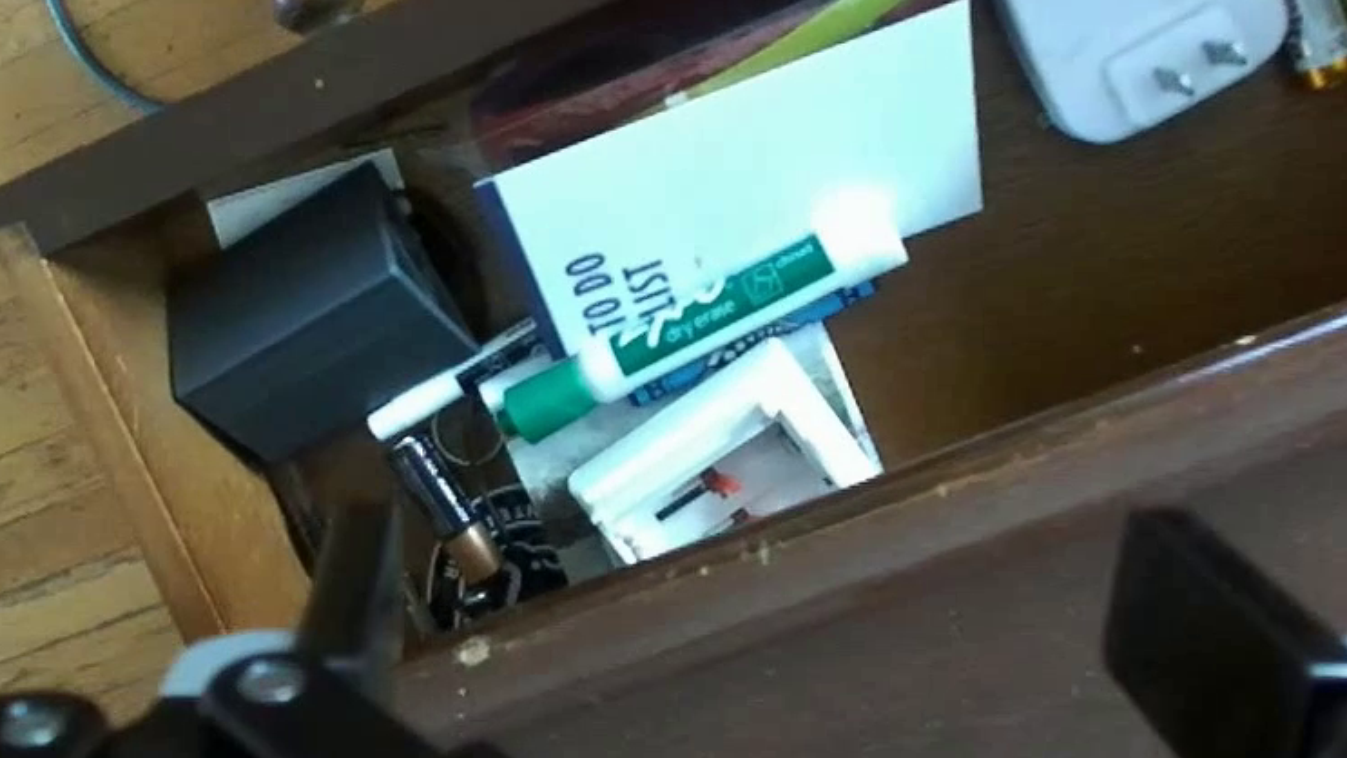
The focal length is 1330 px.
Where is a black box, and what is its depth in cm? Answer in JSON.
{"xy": [310, 325], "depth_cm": 35.7}
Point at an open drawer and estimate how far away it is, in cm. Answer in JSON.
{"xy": [1289, 225], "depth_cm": 35.8}
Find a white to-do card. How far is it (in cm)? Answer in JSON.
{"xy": [782, 135], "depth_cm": 33.5}
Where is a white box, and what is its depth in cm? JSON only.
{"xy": [673, 432], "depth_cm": 35.9}
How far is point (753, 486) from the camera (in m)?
0.36
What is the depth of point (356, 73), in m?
0.31
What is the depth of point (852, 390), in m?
0.38
